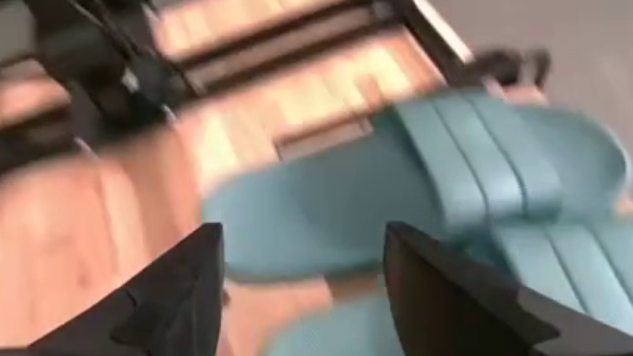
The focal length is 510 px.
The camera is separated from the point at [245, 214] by 316 millimeters.
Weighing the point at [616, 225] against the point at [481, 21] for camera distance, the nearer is the point at [616, 225].
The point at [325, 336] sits 276 millimeters from the camera.
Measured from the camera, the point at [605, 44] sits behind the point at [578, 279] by 1430 millimeters.
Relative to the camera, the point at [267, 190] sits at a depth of 325 millimeters.
